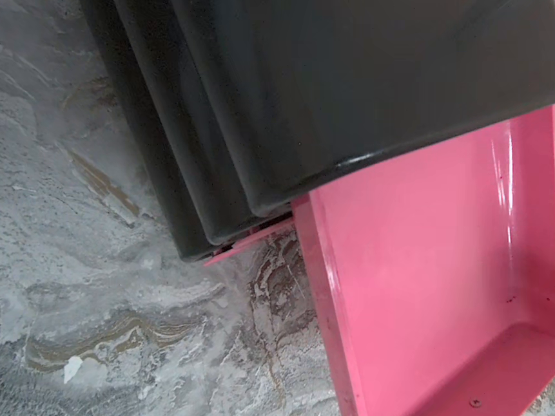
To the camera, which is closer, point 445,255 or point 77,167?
point 445,255

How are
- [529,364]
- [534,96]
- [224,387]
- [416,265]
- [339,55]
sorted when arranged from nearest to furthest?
1. [339,55]
2. [534,96]
3. [416,265]
4. [529,364]
5. [224,387]

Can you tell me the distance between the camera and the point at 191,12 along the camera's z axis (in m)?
0.156

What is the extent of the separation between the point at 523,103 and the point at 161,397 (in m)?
0.243

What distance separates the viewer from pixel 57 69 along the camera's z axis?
288 mm

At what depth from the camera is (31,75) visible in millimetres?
283

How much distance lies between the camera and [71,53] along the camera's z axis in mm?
293

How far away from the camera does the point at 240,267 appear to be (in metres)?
0.300

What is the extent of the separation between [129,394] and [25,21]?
0.204 meters

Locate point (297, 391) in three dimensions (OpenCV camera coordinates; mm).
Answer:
(16, 118, 295)

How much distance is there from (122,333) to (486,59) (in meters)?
0.233

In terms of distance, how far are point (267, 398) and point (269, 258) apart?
8.6cm

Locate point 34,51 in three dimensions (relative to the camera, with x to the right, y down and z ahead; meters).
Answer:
(-0.128, -0.080, 0.286)

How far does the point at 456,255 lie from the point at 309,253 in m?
0.110

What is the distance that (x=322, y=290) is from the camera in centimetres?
16.3

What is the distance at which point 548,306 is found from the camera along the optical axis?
24.9 cm

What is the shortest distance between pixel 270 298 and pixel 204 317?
4.4 centimetres

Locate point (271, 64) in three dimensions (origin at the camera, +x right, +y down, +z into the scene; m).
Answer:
(0.000, -0.041, 0.141)

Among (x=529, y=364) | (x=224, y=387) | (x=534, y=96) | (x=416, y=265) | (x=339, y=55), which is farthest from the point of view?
(x=224, y=387)

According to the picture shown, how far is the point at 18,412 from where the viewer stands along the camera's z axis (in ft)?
0.806

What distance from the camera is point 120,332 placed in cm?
26.8

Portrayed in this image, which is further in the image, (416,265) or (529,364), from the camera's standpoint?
(529,364)
